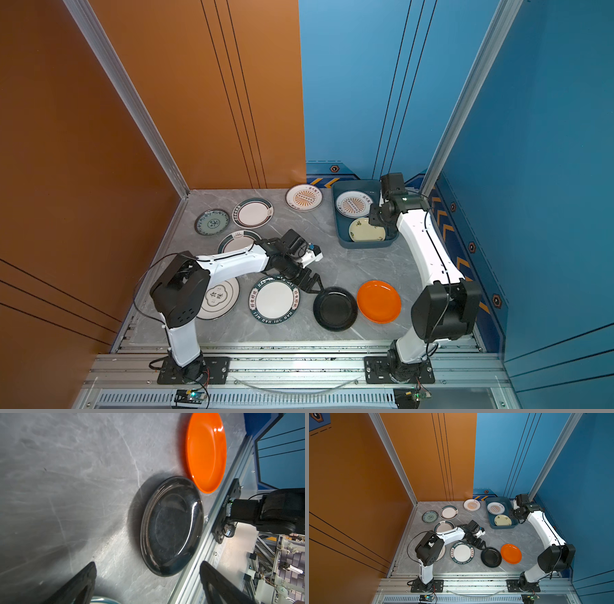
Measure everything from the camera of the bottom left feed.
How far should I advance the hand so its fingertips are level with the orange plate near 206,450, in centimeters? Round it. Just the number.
19
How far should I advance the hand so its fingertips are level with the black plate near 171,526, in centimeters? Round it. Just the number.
9
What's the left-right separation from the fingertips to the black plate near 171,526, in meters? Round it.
0.04 to the right
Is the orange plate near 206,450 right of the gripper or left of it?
right
